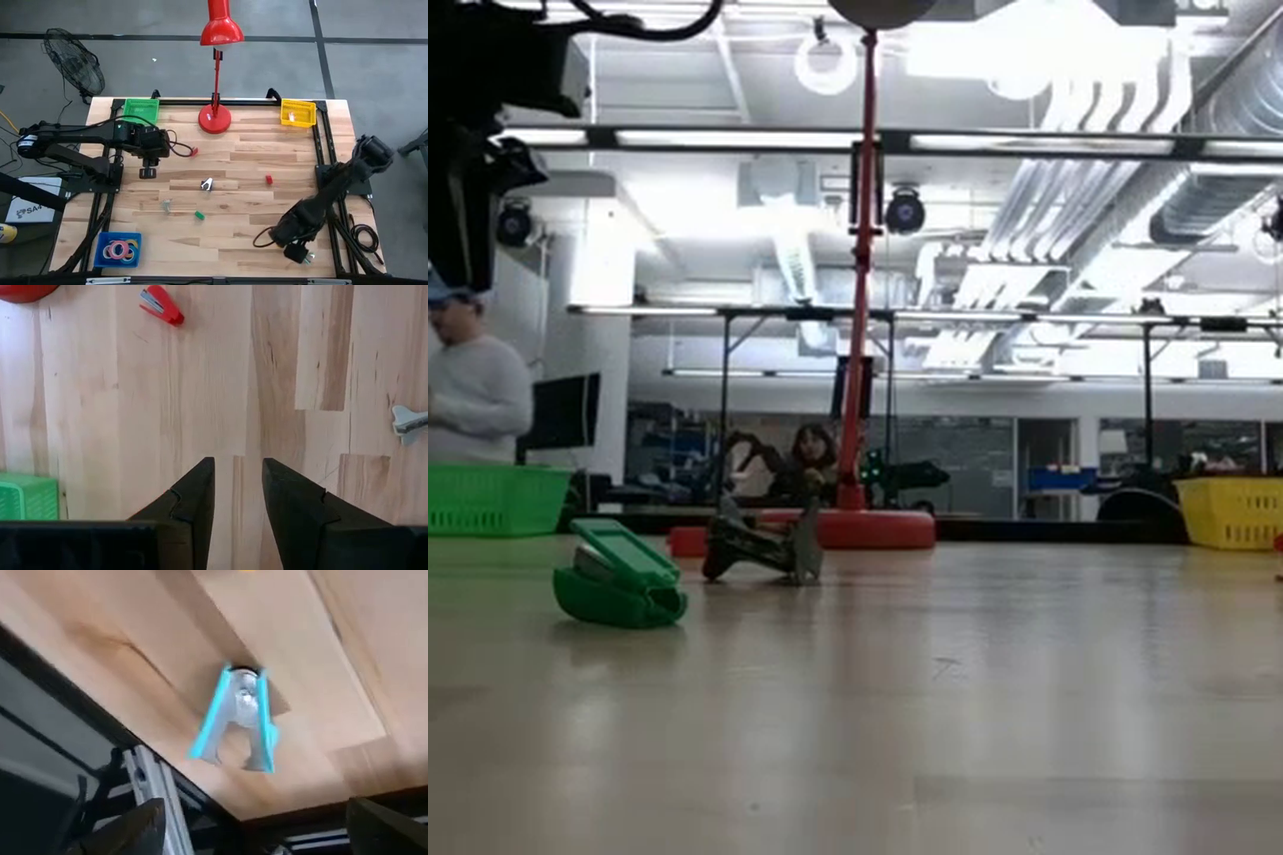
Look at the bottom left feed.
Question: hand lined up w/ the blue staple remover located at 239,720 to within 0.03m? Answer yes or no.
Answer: yes

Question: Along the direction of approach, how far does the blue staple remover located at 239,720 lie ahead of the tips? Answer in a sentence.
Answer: The approach depth from the fingertips to the blue staple remover located at 239,720 is about 6.5cm.

